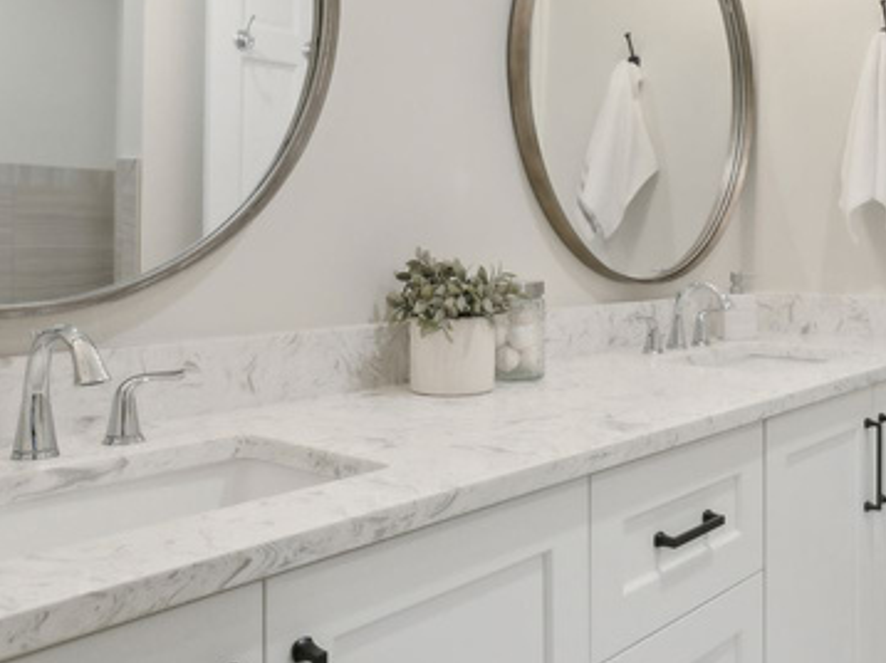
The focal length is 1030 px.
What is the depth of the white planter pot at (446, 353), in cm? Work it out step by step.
Edges: (407, 357), (496, 357)
Physical size ≈ 14.2 cm
Size in pixels = 496 − 407 = 89 px
Depth = focal length × physical size / size in pixels = 1030 × 14.2 / 89 = 164.3 cm
